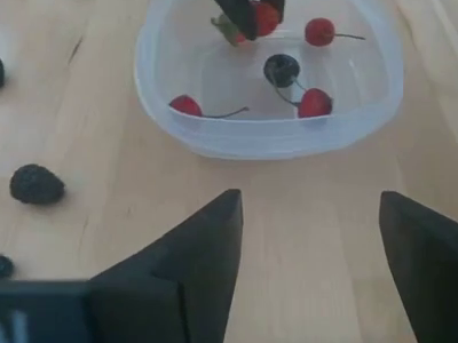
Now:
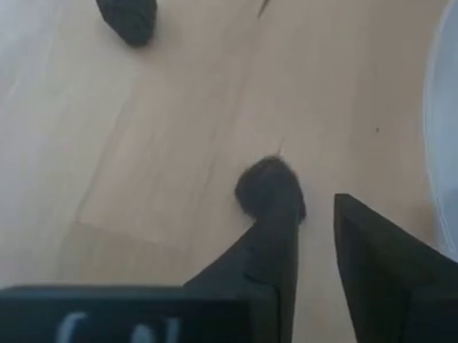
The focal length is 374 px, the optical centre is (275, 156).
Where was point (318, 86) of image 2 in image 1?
[107, 83]
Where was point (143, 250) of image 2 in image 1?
[3, 180]
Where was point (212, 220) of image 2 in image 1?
[45, 157]
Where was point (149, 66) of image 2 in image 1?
[2, 96]
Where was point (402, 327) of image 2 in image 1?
on the gripper
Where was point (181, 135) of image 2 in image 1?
[24, 123]
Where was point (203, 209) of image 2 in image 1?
[39, 153]
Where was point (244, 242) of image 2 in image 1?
on the gripper
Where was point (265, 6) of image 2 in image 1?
[72, 54]
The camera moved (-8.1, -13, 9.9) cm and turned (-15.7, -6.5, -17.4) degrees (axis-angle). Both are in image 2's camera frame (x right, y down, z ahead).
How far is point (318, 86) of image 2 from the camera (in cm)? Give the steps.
Same point in image 1: (107, 83)
Lens distortion: small
Without the rotation = (107, 83) rotated by (15.7, 6.5, 17.4) degrees = (187, -71)
Shift in y = -71 - 86 = -157 px
Pixels from centre = -71 - 156 = -227 px
Depth = (focal length * move down - pixels from centre * move ahead) / shift = (374 * (-13) - (-227) * 9.9) / (-157) = (-4862 - (-2247.3)) / (-157) = -2614.7 / (-157) = 16.7 cm
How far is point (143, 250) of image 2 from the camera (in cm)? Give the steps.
Same point in image 1: (3, 180)
Lens distortion: small
Without the rotation = (3, 180) rotated by (15.7, 6.5, 17.4) degrees = (72, 4)
Shift in y = 4 - 250 = -246 px
Pixels from centre = 4 - 156 = -152 px
Depth = (focal length * move down - pixels from centre * move ahead) / shift = (374 * (-13) - (-152) * 9.9) / (-246) = (-4862 - (-1504.8)) / (-246) = -3357.2 / (-246) = 13.6 cm
